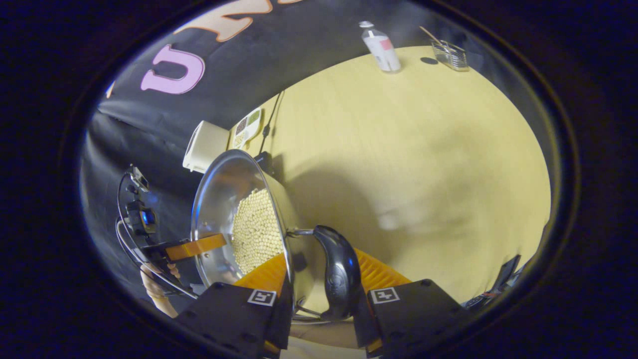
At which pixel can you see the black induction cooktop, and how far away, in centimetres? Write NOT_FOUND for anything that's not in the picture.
NOT_FOUND
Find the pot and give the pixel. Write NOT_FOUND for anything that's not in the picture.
(224, 199)
